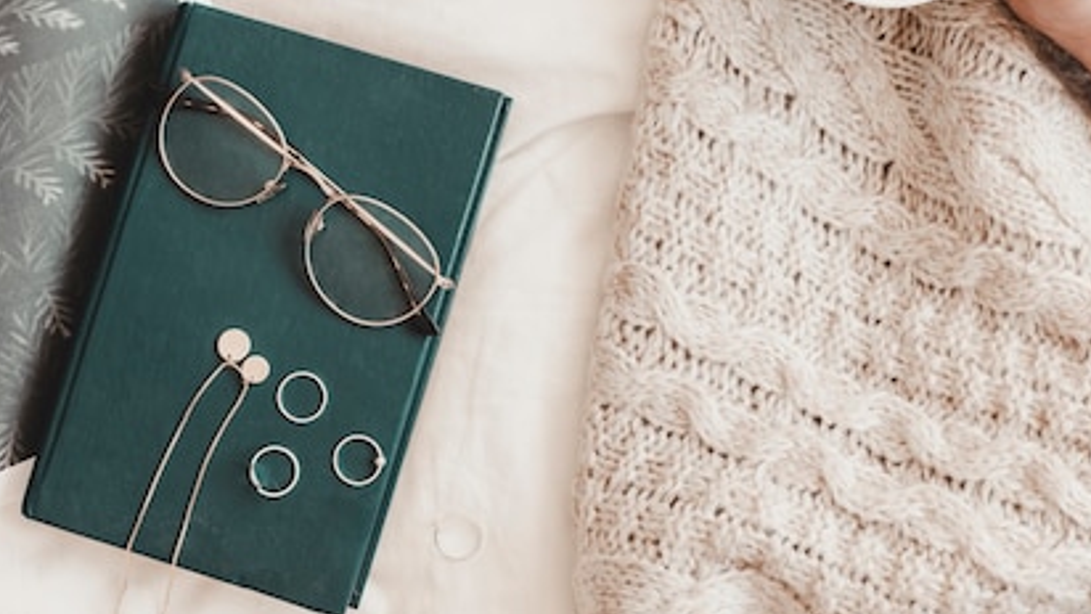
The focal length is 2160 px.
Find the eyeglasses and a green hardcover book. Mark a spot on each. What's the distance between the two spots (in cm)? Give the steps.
Eyeglasses: at (334, 234), depth: about 82.3 cm
Green hardcover book: at (268, 310), depth: about 82.3 cm
Offset across the image: about 3.9 cm
Depth offset = 82.3 - 82.3 = 0.0 cm
Straight-line distance = sqrt(offset across the image^2 + depth offset^2) = sqrt(3.9^2 + 0.0^2) = 3.9 cm
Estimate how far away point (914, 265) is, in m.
0.814
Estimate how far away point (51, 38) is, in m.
0.846
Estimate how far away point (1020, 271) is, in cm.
79.6
